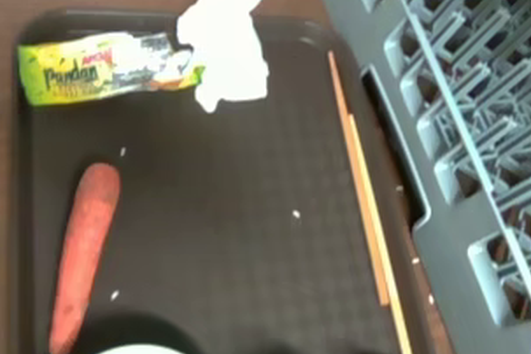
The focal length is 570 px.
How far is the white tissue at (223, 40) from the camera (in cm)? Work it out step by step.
Actual size ~ 6.6 cm
Endpoints: (185, 44), (257, 38)
Apparent size = sqrt((257 - 185)**2 + (44 - 38)**2) = 72 px
Depth = focal length * actual size / apparent size = 570 * 6.6 / 72 = 52.2 cm
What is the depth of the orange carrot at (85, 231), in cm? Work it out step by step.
Actual size ~ 13.0 cm
Endpoints: (51, 353), (105, 165)
Apparent size = sqrt((105 - 51)**2 + (353 - 165)**2) = 196 px
Depth = focal length * actual size / apparent size = 570 * 13.0 / 196 = 37.8 cm
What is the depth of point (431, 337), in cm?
45.5
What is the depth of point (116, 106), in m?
0.462
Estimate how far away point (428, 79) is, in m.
0.474
